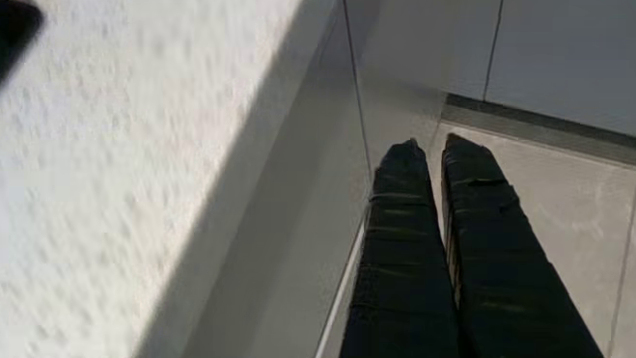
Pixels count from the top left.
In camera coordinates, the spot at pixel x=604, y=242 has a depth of 0.970 m.
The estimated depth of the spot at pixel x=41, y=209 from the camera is 0.227 m.
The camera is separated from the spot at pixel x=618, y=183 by 0.998 m.
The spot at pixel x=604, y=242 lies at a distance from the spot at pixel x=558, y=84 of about 0.272 m.
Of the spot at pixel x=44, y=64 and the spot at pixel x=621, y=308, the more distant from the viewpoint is the spot at pixel x=621, y=308.
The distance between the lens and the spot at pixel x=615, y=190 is 0.996 m.
